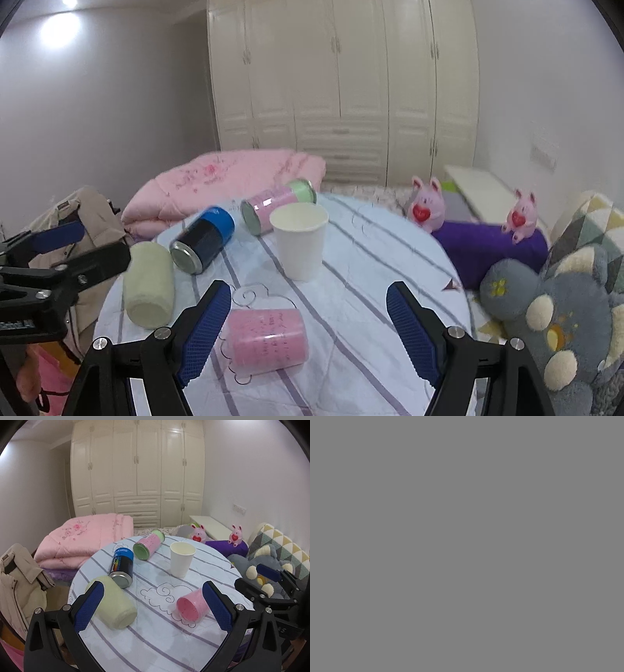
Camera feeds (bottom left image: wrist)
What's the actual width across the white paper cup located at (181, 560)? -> Roughly 0.059 metres.
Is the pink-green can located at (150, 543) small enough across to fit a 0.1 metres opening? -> Yes.
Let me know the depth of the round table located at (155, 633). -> Roughly 0.195 metres.
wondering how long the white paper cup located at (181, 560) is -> Roughly 0.103 metres.
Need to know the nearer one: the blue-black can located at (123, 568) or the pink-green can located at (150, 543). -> The blue-black can.
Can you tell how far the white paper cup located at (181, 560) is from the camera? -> Roughly 0.301 metres.
